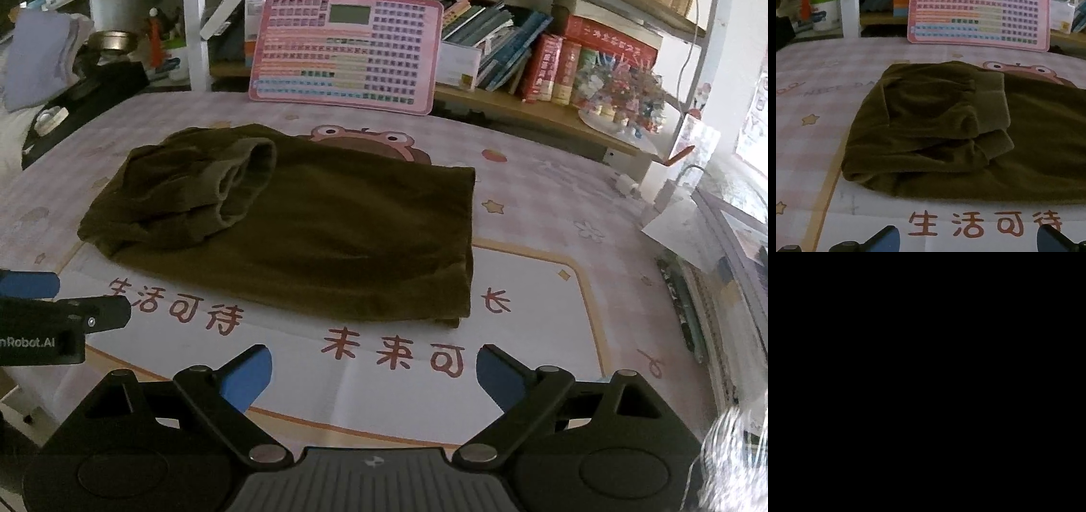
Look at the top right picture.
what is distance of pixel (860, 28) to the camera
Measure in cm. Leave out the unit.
61.2

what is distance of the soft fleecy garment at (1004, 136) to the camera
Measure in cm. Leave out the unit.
24.6

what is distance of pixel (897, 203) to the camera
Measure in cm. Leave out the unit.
22.8

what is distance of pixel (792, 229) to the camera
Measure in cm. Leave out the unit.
20.2

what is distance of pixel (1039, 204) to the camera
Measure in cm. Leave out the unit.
22.4

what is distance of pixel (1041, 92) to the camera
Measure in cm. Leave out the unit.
35.2

